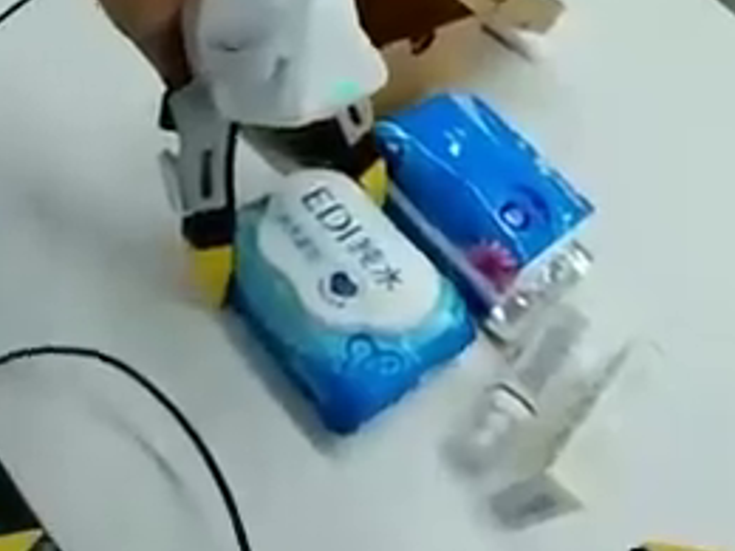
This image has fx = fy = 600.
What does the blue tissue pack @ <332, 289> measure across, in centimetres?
13.2 cm

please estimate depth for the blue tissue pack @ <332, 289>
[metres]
0.303 m

